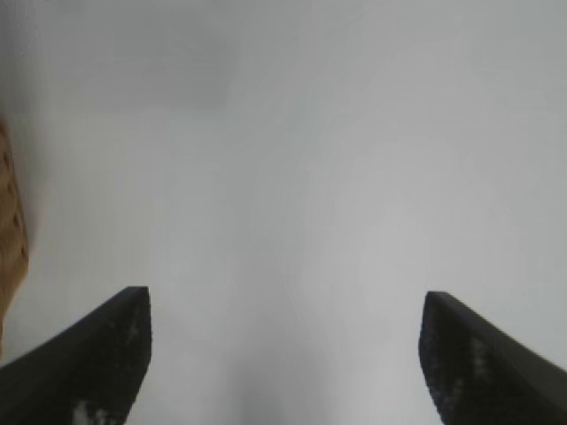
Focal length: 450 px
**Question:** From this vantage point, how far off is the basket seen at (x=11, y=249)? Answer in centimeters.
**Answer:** Relative to the camera, the basket seen at (x=11, y=249) sits at a depth of 27 centimeters.

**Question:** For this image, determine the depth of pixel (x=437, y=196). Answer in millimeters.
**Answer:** From the lens, pixel (x=437, y=196) is about 314 millimeters away.

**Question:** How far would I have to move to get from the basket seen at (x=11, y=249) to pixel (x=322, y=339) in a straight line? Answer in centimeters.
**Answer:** The real-world distance between the basket seen at (x=11, y=249) and pixel (x=322, y=339) is approximately 21 centimeters.

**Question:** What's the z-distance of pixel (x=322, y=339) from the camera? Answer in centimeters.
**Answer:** The estimated depth of pixel (x=322, y=339) from the camera is 33 centimeters.

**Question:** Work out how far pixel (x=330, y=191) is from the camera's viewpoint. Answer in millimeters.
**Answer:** Relative to the camera, pixel (x=330, y=191) sits at a depth of 310 millimeters.

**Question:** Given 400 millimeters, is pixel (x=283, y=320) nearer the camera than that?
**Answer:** Yes.

